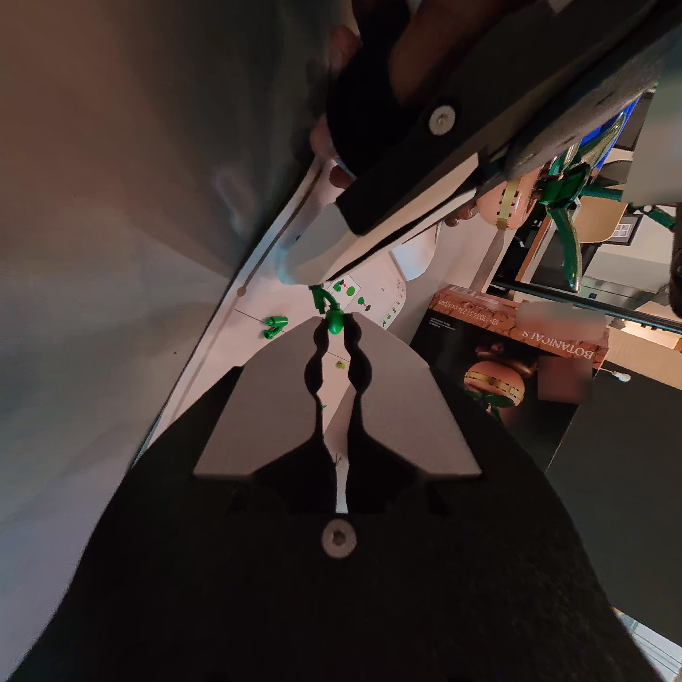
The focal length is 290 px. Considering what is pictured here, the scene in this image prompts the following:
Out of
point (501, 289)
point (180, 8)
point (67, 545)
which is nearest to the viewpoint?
point (180, 8)

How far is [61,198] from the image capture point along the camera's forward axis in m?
0.080

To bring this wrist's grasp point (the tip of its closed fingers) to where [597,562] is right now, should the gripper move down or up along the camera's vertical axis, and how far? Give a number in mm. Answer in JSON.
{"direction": "down", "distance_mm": 297}

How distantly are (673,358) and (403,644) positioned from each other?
53.3 centimetres

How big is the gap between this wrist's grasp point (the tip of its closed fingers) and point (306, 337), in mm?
39

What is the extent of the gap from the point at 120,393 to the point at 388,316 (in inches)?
8.29

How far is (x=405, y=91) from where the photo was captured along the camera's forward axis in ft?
0.259

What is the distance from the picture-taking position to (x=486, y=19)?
0.068 metres

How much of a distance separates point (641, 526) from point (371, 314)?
1.488 feet

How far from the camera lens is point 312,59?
121 mm

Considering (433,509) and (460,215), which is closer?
(433,509)

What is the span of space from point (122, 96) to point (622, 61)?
123 mm

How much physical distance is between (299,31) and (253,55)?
2.5 centimetres

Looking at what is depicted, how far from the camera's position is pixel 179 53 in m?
0.087

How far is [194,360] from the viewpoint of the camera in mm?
134

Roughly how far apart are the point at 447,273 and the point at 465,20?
0.346m

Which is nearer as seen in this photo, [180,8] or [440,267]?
[180,8]

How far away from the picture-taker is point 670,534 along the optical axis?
0.354 m

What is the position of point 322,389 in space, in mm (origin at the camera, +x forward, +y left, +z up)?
(244, 16, -41)

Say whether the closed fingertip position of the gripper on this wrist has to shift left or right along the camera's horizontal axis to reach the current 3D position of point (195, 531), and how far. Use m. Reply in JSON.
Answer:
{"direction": "left", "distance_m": 0.024}

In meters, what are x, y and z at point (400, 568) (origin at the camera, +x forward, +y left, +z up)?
(0.046, -0.009, -0.036)

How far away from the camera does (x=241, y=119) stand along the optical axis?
0.109 meters

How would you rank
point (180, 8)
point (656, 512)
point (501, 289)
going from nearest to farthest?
point (180, 8) < point (656, 512) < point (501, 289)

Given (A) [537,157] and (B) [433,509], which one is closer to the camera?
(B) [433,509]

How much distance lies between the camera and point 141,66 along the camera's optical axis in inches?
3.23

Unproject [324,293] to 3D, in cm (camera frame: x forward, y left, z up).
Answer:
(14.1, 0.8, 2.3)

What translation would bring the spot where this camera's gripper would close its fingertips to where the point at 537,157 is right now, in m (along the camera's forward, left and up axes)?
(-0.040, -0.073, 0.056)
